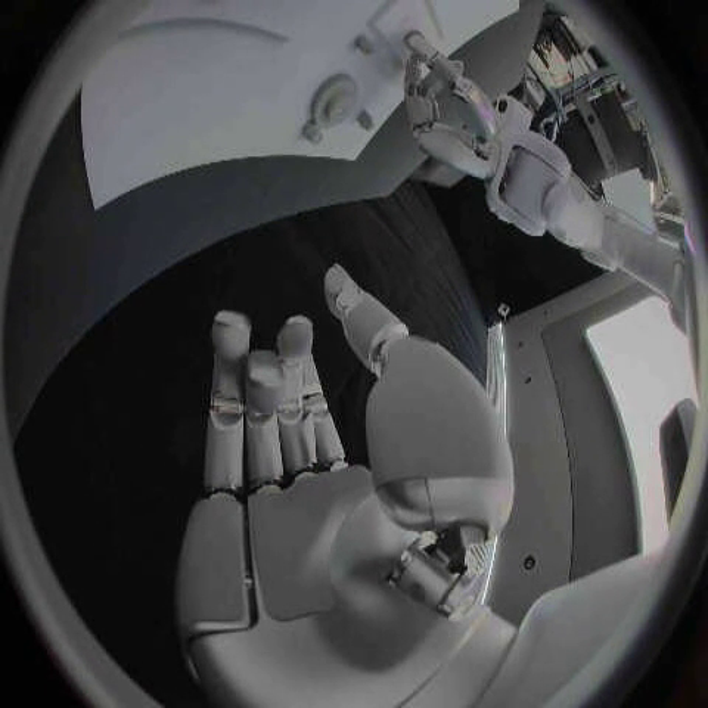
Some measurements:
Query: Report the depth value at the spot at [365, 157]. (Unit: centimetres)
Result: 33.3
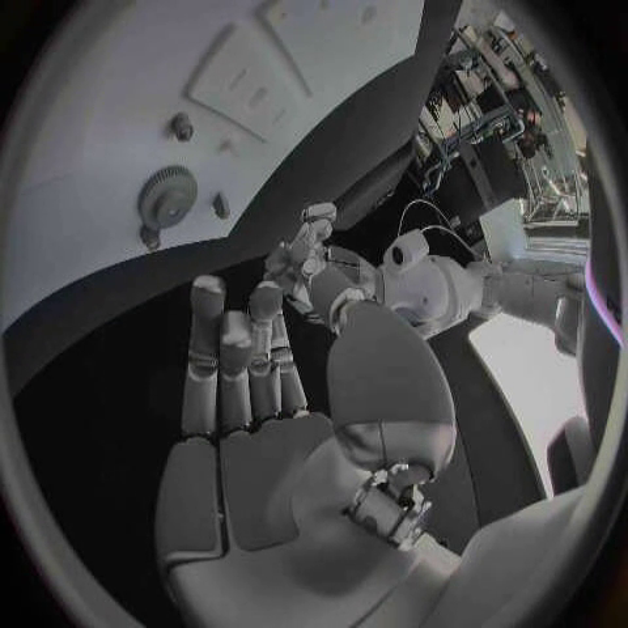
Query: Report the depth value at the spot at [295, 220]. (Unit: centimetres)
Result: 52.0
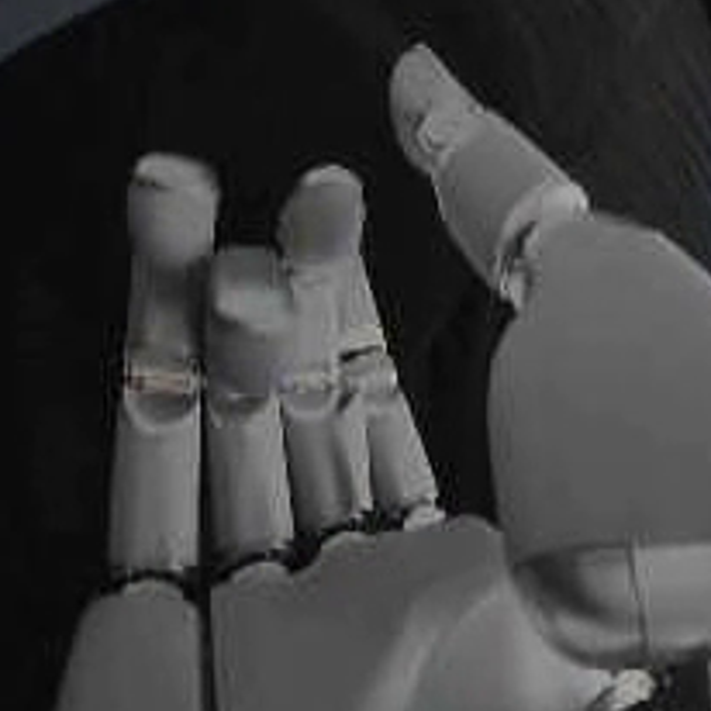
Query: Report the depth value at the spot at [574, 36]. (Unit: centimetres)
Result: 113.6
